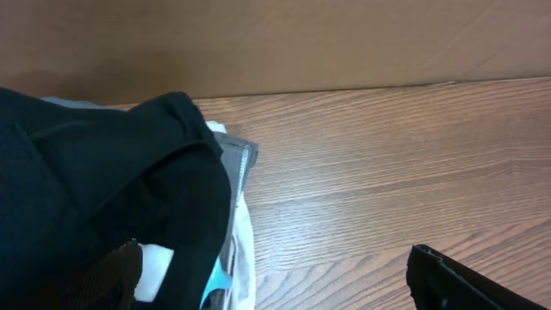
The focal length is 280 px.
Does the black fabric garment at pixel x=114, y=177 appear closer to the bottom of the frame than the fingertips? No
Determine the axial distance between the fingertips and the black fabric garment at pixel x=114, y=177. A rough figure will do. Approximately 66 millimetres
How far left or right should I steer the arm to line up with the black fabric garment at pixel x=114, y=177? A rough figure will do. Left: 92 millimetres
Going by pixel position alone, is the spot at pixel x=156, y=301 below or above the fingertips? Below
